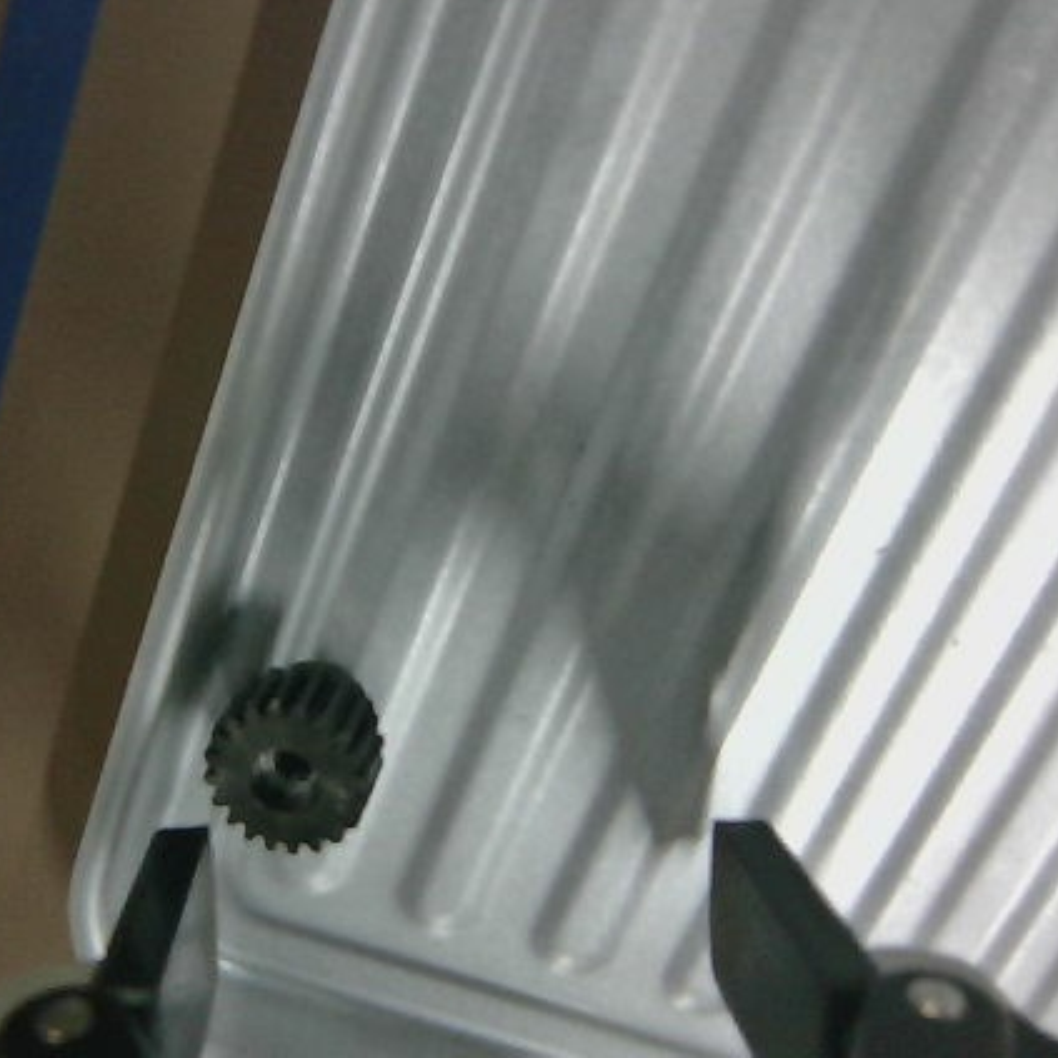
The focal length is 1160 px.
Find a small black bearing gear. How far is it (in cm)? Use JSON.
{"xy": [298, 746], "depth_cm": 14.2}
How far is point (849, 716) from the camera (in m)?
0.149
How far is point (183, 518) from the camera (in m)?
0.147
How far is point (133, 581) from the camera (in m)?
0.150
